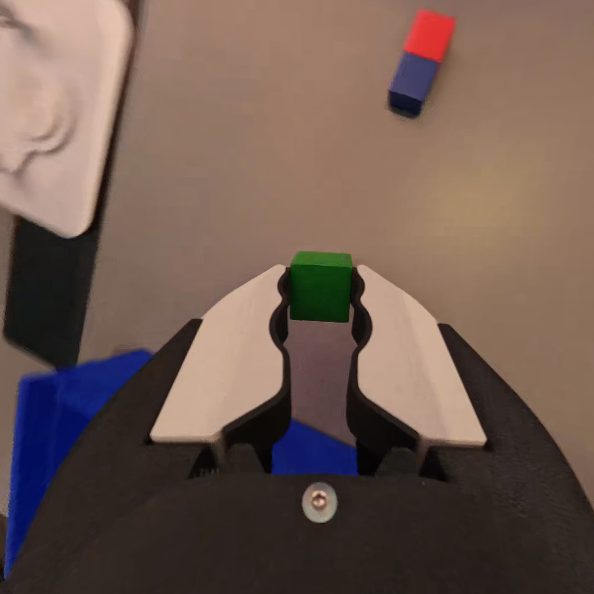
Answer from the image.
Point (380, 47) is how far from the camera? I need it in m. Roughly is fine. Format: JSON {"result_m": 0.22}
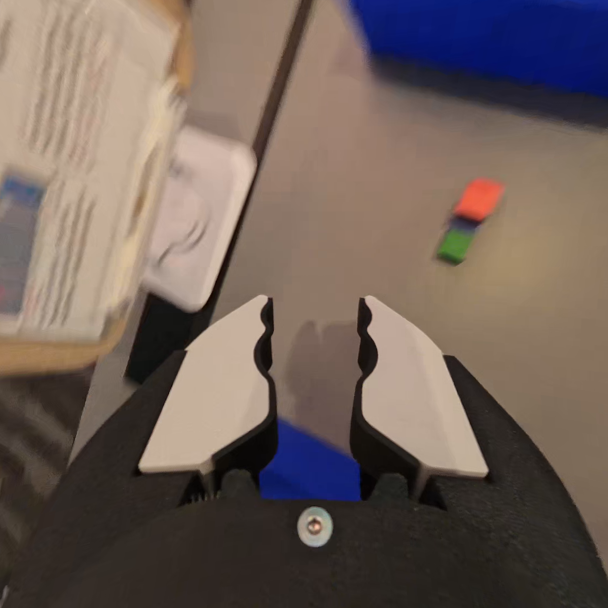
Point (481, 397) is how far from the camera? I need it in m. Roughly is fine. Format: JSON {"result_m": 0.08}
